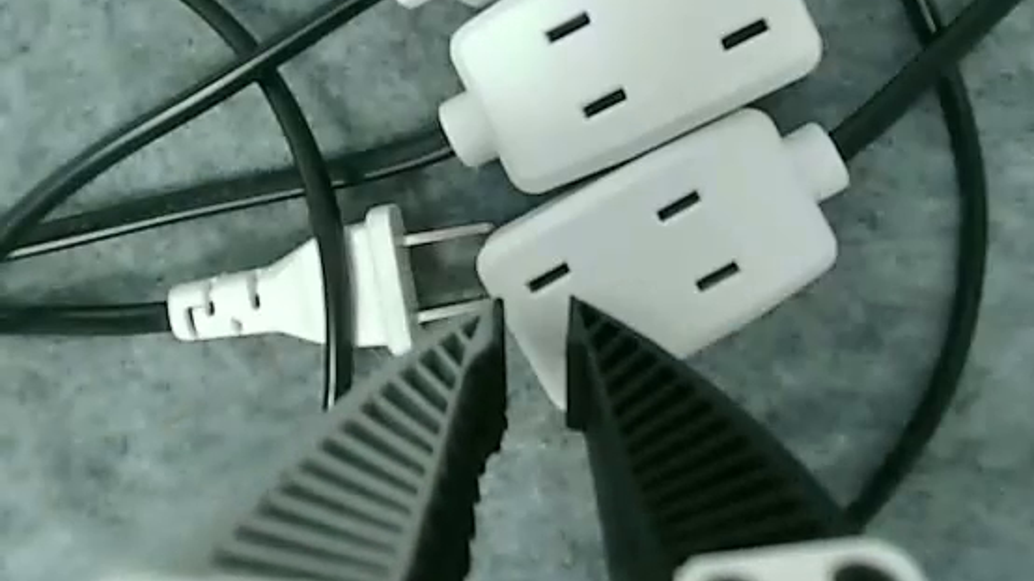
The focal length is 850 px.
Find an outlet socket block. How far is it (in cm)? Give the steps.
Location: (672, 225)
Opposite edges: (512, 331), (810, 185)
Size in pixels = sqrt((810 - 512)^2 + (331 - 185)^2) = 332 px
True size: about 4.4 cm
Distance = focal length * true size / size in pixels = 850 * 4.4 / 332 = 11.3 cm
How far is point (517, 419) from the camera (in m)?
0.128
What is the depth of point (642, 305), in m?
0.112
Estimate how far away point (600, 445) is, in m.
0.096
